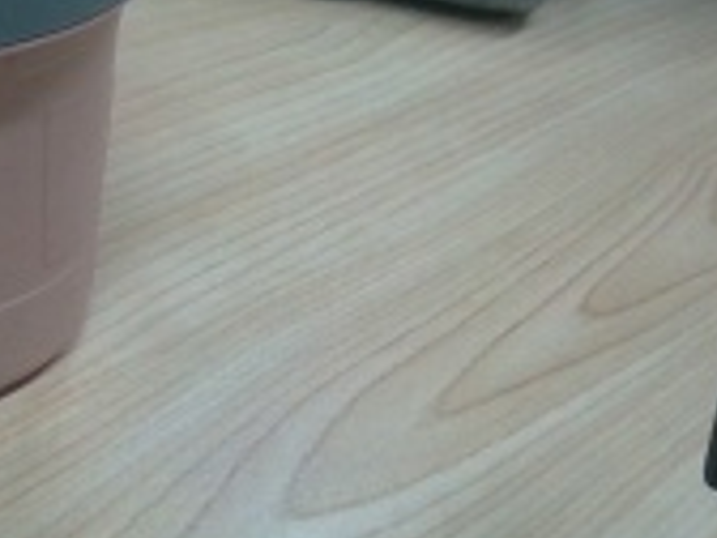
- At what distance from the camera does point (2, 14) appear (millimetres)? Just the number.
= 110
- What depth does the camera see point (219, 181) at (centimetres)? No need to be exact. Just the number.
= 23
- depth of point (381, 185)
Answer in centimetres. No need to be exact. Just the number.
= 24
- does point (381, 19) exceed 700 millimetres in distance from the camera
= nope
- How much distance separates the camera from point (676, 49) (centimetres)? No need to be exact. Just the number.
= 34
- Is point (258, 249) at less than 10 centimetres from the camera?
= nope
